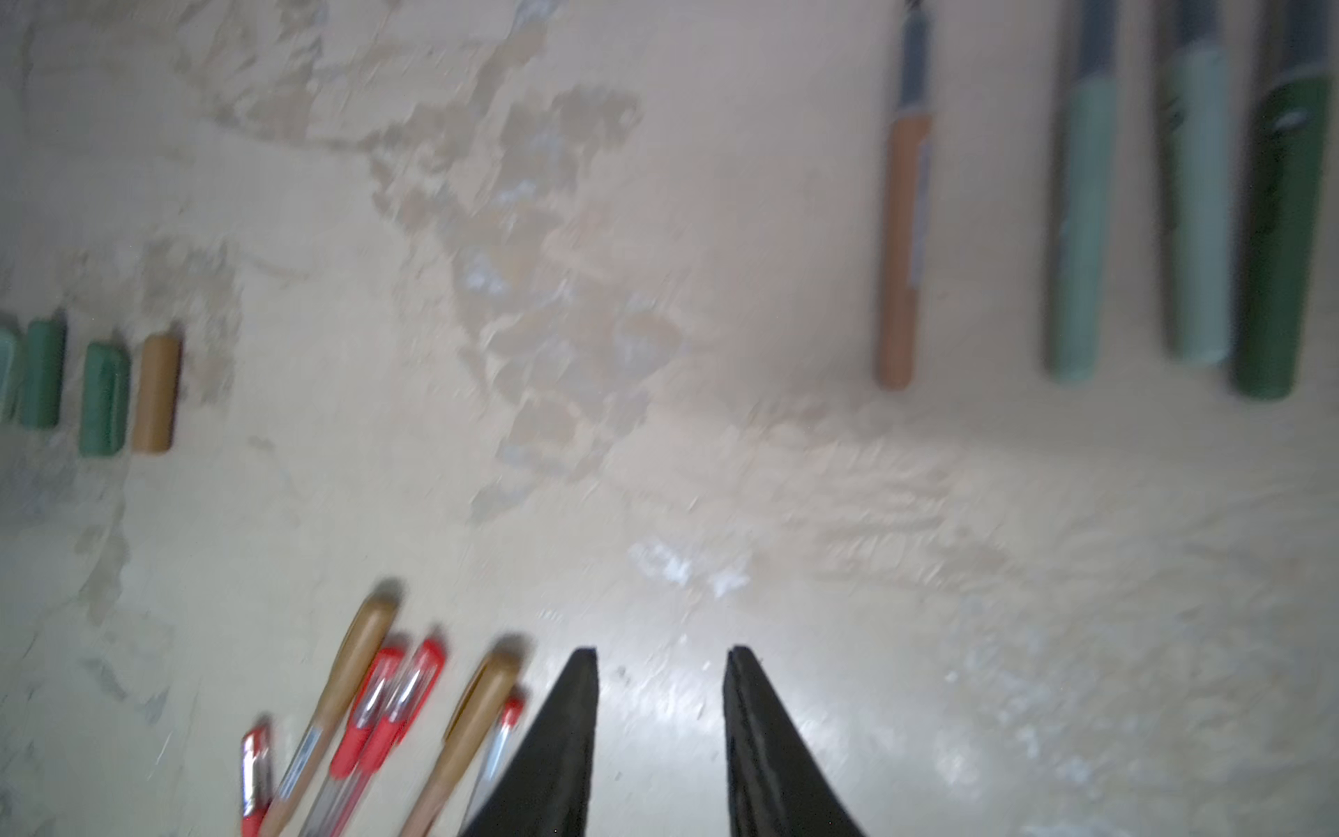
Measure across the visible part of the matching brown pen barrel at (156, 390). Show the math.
True size ≈ 5.8 cm
Edge pixels: (150, 452), (163, 333)
Size in pixels = sqrt((163 - 150)^2 + (452 - 333)^2) = 120 px
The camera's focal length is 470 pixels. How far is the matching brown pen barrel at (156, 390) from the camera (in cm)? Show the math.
Depth = focal length * true size / size in pixels = 470 * 5.8 / 120 = 22.7 cm
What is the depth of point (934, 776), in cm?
16.0
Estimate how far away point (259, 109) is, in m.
0.230
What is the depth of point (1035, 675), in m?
0.152
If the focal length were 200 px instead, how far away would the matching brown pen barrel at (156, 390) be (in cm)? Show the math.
Depth = focal length * true size / size in pixels = 200 * 5.8 / 120 = 9.7 cm
